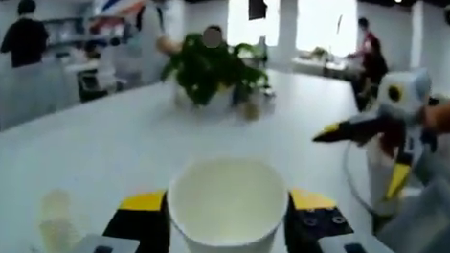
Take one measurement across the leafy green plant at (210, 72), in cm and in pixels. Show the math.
Real span ≈ 38.3 cm
Edges: (167, 63), (267, 84)
Apparent span = √((267 - 167)² + (84 - 63)²) = 102 px
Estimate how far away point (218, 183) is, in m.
0.11
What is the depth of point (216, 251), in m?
0.07
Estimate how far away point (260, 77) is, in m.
0.73
